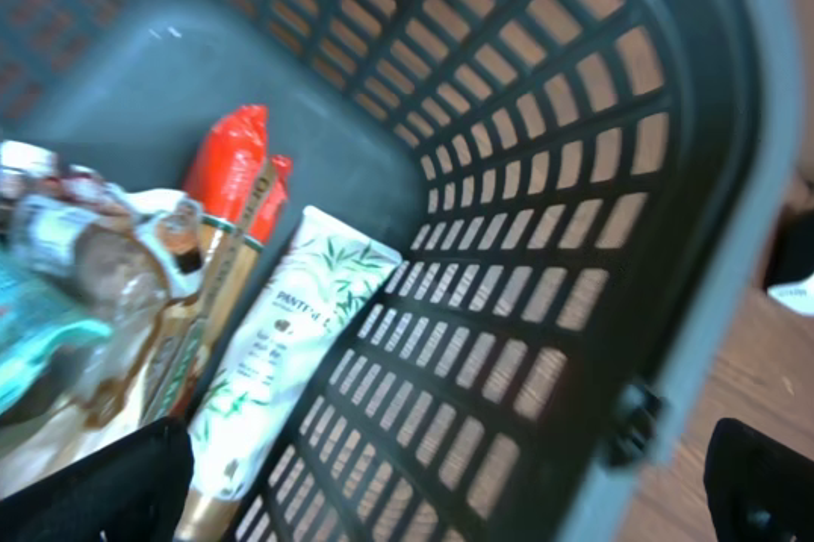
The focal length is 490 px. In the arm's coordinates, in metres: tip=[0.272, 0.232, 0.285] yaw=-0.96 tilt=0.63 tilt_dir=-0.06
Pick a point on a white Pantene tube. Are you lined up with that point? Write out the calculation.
White Pantene tube: at (336, 267)
Going straight down, the gripper lands at: (287, 334)
Gap right in the picture ≈ 0.031 m
Gap up in the picture ≈ 0.042 m
Picture right, in the arm's axes = (cos(yaw), sin(yaw)) = (cos(-0.96), sin(-0.96)) = (0.574, -0.819)
Picture up, in the arm's axes = (-sin(yaw), cos(yaw)) = (0.819, 0.574)
Move = gap right · picture right + gap up · picture up = 0.031 · (0.574, -0.819) + 0.042 · (0.819, 0.574) = (0.052, -0.001) m
Goal = tip + move = (0.272, 0.232) + (0.052, -0.001) = (0.324, 0.231) m
Length of the move = √(0.052² + (-0.001)²) = 0.052 m
Lined up (within 0.02 m)? 0.052 ≥ 0.02, so no
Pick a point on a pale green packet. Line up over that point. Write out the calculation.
Pale green packet: at (20, 321)
Going straight down, the gripper lands at: (287, 334)
Gap right in the picture ≈ -0.123 m
Gap up in the picture ≈ 0.013 m
Picture right, in the arm's axes = (cos(yaw), sin(yaw)) = (cos(-0.96), sin(-0.96)) = (0.574, -0.819)
Picture up, in the arm's axes = (-sin(yaw), cos(yaw)) = (0.819, 0.574)
Move = gap right · picture right + gap up · picture up = -0.123 · (0.574, -0.819) + 0.013 · (0.819, 0.574) = (-0.060, 0.108) m
Goal = tip + move = (0.272, 0.232) + (-0.060, 0.108) = (0.212, 0.340) m
Length of the move = √((-0.060)² + 0.108²) = 0.124 m
Lined up before the move (within 0.02 m)? 0.124 ≥ 0.02, so no
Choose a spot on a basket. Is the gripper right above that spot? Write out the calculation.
Basket: at (548, 140)
Going straight down, the gripper lands at: (287, 334)
Gap right in the picture ≈ 0.114 m
Gap up in the picture ≈ 0.106 m
Picture right, in the arm's axes = (cos(yaw), sin(yaw)) = (cos(-0.96), sin(-0.96)) = (0.574, -0.819)
Picture up, in the arm's axes = (-sin(yaw), cos(yaw)) = (0.819, 0.574)
Move = gap right · picture right + gap up · picture up = 0.114 · (0.574, -0.819) + 0.106 · (0.819, 0.574) = (0.152, -0.033) m
Goal = tip + move = (0.272, 0.232) + (0.152, -0.033) = (0.424, 0.199) m
Length of the move = √(0.152² + (-0.033)²) = 0.156 m
Lined up (within 0.02 m)? 0.156 ≥ 0.02, so no
